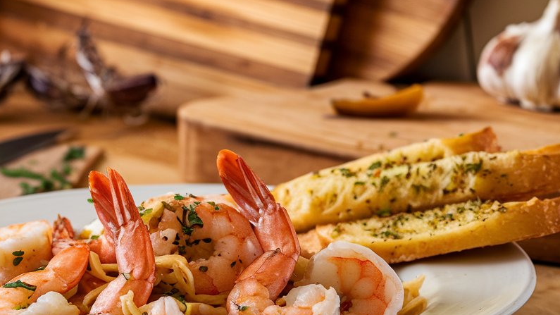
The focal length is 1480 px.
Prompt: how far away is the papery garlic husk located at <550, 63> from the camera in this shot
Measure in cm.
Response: 77.3 centimeters

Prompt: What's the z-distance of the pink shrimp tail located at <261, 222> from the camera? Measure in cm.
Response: 53.1 centimeters

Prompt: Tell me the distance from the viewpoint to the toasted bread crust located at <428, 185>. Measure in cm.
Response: 60.7 centimeters

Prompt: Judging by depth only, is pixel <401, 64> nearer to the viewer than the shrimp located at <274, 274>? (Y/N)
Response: N

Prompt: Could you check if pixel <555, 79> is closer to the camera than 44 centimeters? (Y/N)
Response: N

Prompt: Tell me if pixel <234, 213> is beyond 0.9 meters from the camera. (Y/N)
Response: N

